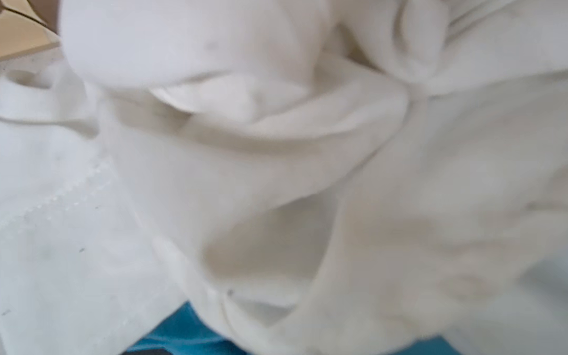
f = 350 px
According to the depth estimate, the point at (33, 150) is 0.112 metres from the camera.
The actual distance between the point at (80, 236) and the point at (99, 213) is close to 0.009 metres.
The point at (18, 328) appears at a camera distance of 0.097 metres.
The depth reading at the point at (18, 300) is 0.100 metres.
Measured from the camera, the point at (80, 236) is 0.104 metres away.
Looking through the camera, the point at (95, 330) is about 0.097 metres away.
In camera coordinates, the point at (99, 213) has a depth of 0.105 metres.
